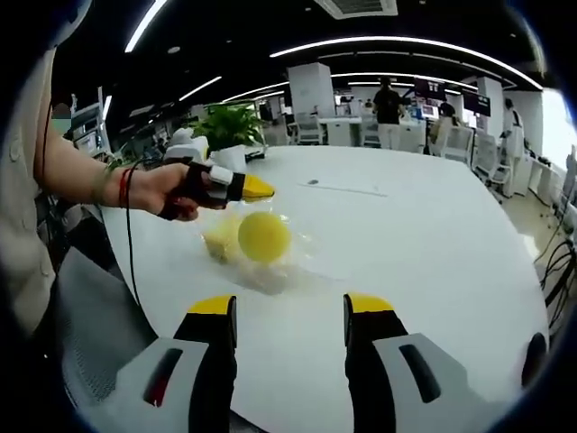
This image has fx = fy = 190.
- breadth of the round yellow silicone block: 74 millimetres
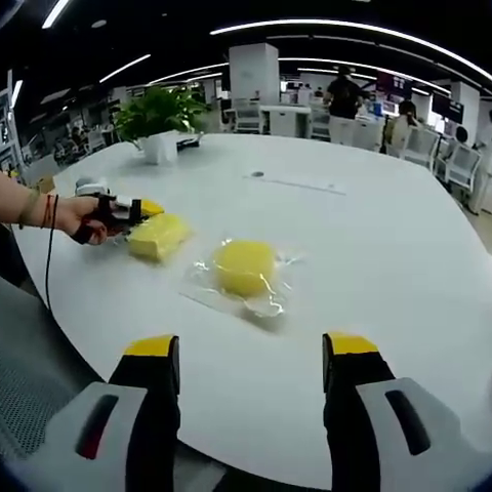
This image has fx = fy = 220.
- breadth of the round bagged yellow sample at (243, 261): 77 millimetres
